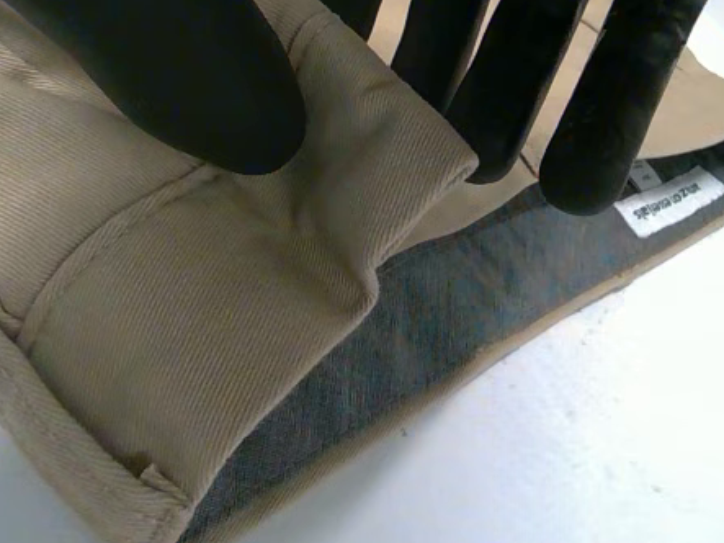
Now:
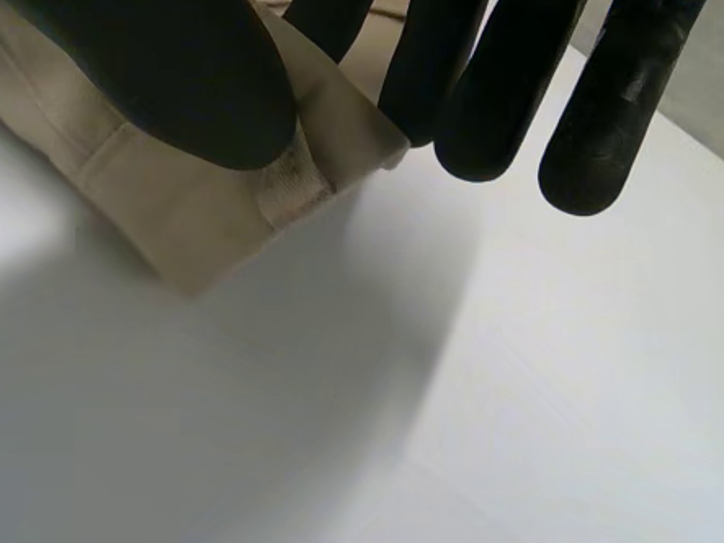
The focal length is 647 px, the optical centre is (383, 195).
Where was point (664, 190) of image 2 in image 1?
out of view
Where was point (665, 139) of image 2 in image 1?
out of view
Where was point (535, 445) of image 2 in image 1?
out of view
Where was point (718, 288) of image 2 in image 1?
out of view
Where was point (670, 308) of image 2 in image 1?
out of view
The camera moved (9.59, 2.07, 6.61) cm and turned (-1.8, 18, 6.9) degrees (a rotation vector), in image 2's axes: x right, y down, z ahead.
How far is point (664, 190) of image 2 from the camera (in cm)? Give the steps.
In image 1: out of view, so can't triangulate
Depth by eye: about 44.3 cm
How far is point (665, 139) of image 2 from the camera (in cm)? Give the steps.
In image 1: out of view, so can't triangulate
Depth by eye: about 56.9 cm
